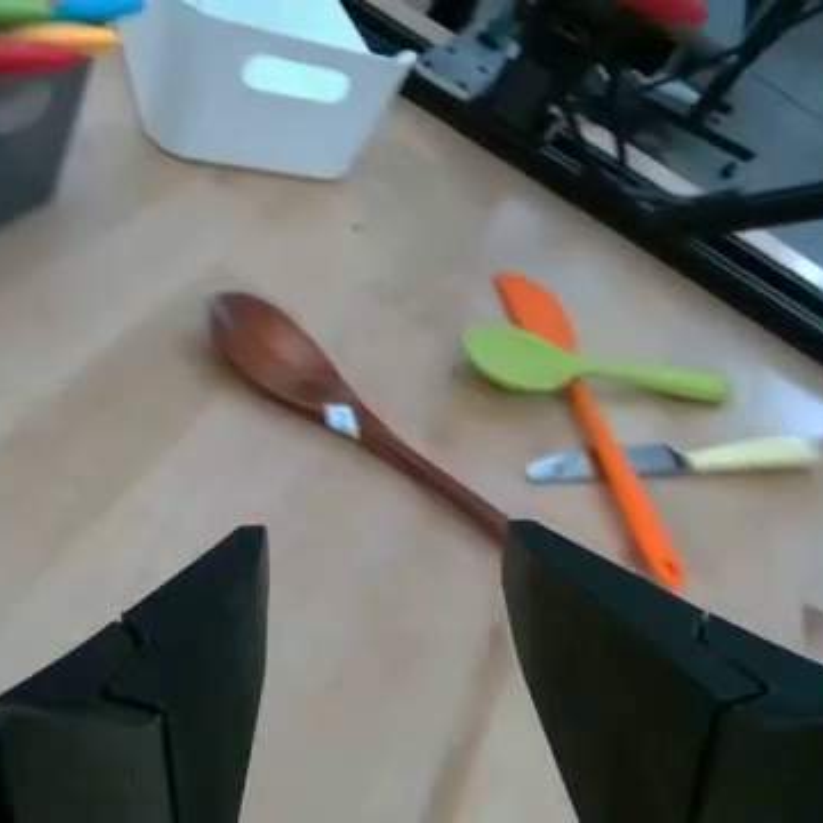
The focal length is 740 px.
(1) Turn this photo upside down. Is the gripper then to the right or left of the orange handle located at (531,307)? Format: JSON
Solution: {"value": "right"}
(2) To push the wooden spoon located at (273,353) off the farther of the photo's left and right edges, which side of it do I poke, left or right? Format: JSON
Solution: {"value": "left"}
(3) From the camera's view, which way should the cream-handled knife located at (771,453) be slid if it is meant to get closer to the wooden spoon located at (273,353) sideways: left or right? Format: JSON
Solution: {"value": "left"}
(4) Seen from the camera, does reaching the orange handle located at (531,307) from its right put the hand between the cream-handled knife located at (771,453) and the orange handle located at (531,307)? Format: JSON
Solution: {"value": "yes"}
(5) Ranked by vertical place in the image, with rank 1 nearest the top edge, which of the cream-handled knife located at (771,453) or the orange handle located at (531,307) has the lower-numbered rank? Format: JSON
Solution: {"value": "the orange handle"}
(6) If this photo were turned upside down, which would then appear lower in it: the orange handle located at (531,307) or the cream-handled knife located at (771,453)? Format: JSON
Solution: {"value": "the orange handle"}
